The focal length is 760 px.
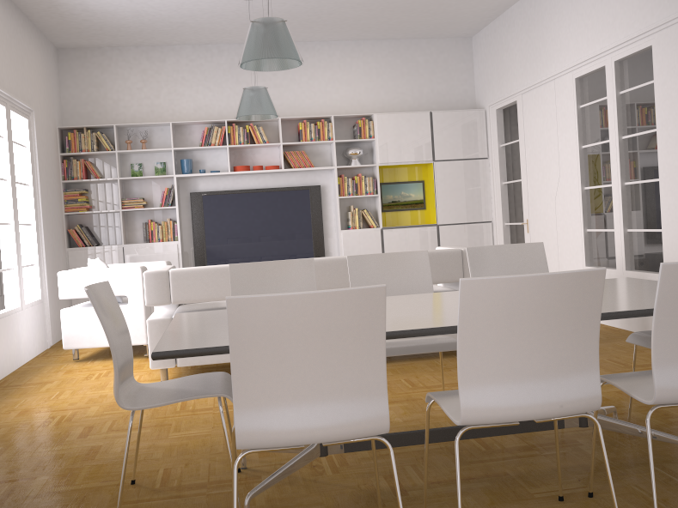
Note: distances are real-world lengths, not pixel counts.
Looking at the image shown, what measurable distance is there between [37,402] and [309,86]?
5855 millimetres

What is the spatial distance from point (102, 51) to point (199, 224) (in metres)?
2.48

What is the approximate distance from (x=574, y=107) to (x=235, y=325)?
6049 millimetres

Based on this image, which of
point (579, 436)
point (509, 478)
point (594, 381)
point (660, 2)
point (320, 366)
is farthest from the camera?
point (660, 2)

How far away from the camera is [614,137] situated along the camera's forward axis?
6.70 metres

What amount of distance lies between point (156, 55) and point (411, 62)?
3306mm

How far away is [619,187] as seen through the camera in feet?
22.0

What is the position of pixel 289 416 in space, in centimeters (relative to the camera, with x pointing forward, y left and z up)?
(229, 15, -49)

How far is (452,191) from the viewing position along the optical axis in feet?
32.3

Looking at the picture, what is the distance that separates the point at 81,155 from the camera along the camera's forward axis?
9.38 meters

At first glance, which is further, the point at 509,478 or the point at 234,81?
the point at 234,81

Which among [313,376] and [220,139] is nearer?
[313,376]

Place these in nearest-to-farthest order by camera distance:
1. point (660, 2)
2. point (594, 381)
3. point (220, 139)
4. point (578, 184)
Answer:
point (594, 381)
point (660, 2)
point (578, 184)
point (220, 139)

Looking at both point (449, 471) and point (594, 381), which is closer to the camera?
point (594, 381)

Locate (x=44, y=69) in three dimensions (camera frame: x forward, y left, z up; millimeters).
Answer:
(8670, 3352, 2107)

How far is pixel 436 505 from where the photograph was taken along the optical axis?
9.70 ft

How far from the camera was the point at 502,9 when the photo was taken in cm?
888

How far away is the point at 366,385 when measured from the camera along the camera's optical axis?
2.33m

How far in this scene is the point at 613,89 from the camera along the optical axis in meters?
6.66

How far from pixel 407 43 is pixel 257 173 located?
2.68 meters

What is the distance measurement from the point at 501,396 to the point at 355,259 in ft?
6.63

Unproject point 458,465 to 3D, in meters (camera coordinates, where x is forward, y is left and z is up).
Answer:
(2.43, -0.38, -0.67)

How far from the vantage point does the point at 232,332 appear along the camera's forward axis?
224cm
